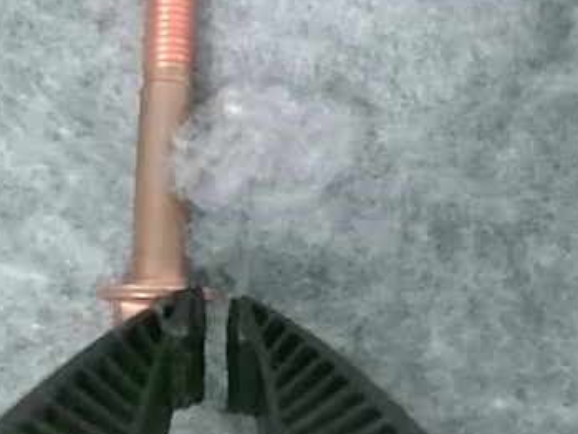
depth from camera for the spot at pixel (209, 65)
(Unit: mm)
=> ~141 millimetres
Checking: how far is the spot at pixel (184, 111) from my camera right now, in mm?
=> ~138 millimetres
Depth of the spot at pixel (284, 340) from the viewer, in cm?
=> ~11.7 centimetres
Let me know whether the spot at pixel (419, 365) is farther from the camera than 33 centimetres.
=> no
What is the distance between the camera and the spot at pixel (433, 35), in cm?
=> ~14.6 centimetres
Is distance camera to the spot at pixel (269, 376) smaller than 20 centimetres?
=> yes
